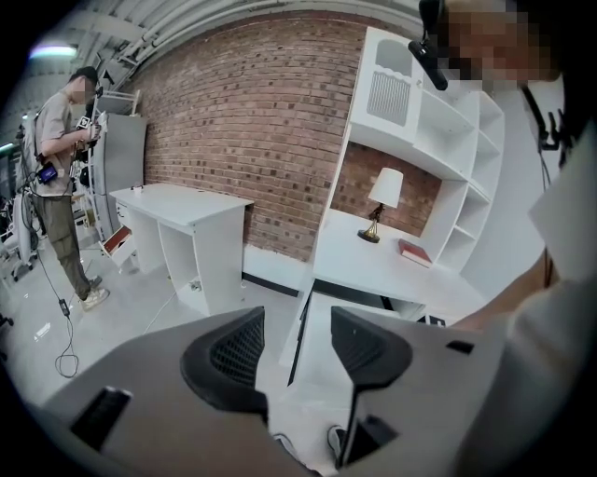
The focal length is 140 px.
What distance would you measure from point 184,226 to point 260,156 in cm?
68.1

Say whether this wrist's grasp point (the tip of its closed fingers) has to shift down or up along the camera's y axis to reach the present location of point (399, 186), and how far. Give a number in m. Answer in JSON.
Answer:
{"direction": "up", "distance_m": 0.303}

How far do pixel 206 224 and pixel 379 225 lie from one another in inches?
39.51

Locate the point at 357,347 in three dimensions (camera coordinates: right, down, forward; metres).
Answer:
(0.034, 0.062, 0.063)

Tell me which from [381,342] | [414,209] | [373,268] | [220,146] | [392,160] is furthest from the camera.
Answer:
[220,146]

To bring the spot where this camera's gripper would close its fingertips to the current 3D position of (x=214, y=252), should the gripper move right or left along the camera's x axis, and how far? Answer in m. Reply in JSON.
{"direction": "left", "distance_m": 0.484}

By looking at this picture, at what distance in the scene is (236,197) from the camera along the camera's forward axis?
1.047 metres

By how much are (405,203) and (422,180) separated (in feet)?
0.671

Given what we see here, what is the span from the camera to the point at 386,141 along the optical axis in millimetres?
527

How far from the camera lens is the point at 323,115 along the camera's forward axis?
719mm

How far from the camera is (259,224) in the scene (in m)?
1.097

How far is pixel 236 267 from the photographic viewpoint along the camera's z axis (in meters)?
1.086

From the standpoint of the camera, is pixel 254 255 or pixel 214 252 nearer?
pixel 214 252

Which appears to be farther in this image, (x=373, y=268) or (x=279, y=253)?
(x=279, y=253)

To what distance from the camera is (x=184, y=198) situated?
788 millimetres

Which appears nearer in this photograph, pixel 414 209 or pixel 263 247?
pixel 414 209

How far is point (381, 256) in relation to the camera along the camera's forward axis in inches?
21.94

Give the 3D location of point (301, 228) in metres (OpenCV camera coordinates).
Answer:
(0.041, -0.067, 1.040)

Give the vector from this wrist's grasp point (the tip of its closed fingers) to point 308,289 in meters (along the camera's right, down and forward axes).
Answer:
(0.029, 0.106, 0.309)

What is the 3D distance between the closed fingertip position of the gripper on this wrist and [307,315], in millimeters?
341

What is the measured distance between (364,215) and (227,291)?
1.164 m

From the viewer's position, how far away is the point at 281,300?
1193 mm

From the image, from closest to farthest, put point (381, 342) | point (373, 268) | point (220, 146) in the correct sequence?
1. point (381, 342)
2. point (373, 268)
3. point (220, 146)

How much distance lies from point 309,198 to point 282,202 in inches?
7.75

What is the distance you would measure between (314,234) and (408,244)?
0.630 meters

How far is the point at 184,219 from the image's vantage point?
0.527 meters

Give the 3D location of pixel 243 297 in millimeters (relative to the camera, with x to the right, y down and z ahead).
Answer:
(-451, 521, 1126)
